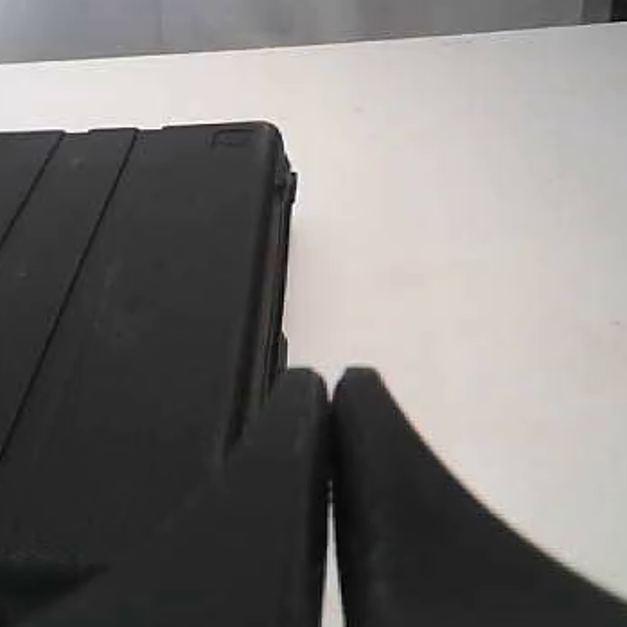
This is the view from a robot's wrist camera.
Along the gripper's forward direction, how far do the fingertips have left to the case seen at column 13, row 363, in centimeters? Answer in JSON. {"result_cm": 17.6}
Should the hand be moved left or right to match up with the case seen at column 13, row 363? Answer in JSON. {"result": "left"}
